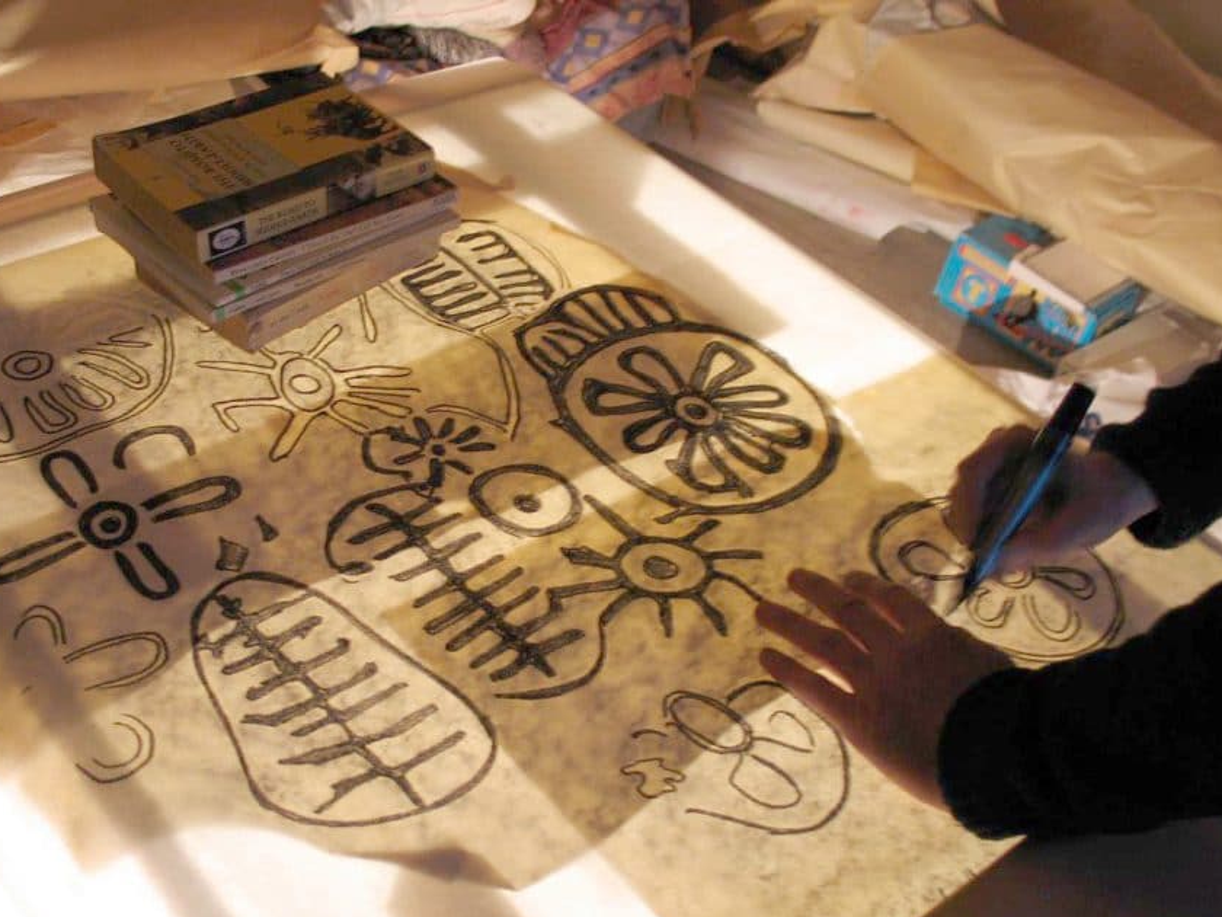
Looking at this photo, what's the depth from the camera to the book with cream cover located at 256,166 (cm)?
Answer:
108
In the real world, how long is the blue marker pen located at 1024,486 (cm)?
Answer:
13
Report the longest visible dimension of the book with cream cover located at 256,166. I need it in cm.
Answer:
19
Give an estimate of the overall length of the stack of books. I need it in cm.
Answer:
22
